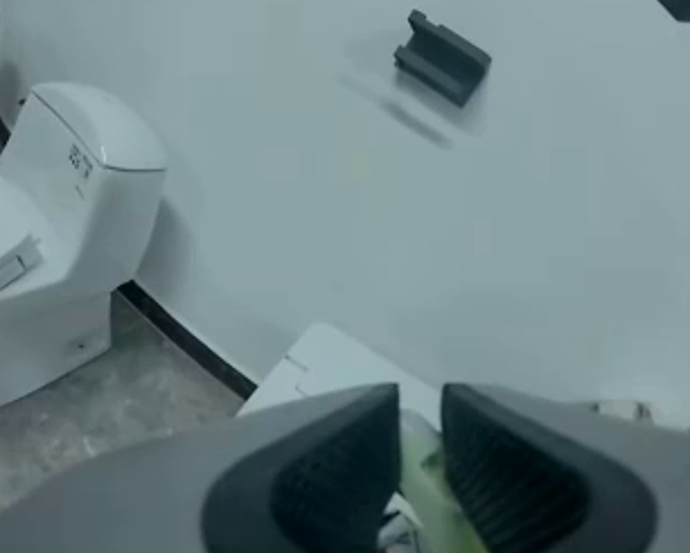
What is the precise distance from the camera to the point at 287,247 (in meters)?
0.828

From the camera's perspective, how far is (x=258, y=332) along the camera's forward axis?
95.6 centimetres

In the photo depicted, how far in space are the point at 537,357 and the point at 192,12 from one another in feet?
4.003

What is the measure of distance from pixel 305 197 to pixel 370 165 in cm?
17.2

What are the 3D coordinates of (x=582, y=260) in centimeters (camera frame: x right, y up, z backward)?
(49.5, 1.9, -60.4)

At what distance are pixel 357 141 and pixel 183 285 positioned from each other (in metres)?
0.669

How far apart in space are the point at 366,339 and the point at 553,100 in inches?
26.99

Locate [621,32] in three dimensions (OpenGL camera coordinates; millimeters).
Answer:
(525, 466, -412)

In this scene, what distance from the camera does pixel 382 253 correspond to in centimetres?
75.0

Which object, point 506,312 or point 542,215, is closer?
point 542,215

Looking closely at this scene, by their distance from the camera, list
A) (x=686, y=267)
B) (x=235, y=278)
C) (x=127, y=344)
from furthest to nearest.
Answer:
(x=127, y=344) > (x=235, y=278) > (x=686, y=267)

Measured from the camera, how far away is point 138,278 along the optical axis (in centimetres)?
106.6

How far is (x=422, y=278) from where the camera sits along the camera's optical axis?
73.9cm

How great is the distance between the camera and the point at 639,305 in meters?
0.590

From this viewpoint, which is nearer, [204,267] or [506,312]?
[506,312]

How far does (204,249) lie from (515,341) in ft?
2.716

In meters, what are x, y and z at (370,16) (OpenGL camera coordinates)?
(0.034, 0.533, -0.578)

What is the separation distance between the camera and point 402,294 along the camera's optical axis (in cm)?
76.9

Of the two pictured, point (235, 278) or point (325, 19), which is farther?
point (235, 278)

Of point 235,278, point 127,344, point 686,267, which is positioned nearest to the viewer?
point 686,267

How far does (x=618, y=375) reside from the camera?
25.98 inches

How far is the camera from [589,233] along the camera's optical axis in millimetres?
580

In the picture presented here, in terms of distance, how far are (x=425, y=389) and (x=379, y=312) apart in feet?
0.670
